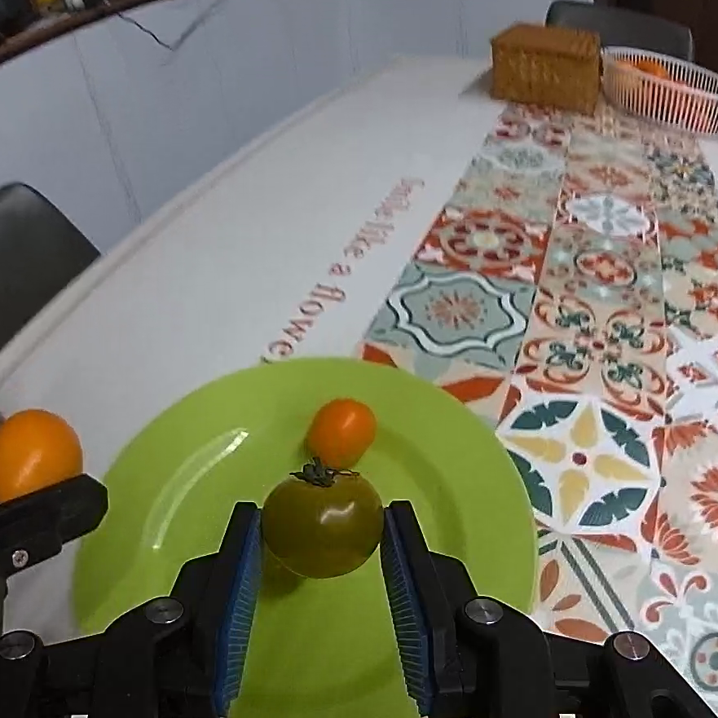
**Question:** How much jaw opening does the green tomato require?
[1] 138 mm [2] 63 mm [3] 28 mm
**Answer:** 3

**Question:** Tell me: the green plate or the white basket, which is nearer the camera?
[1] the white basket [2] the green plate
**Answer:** 2

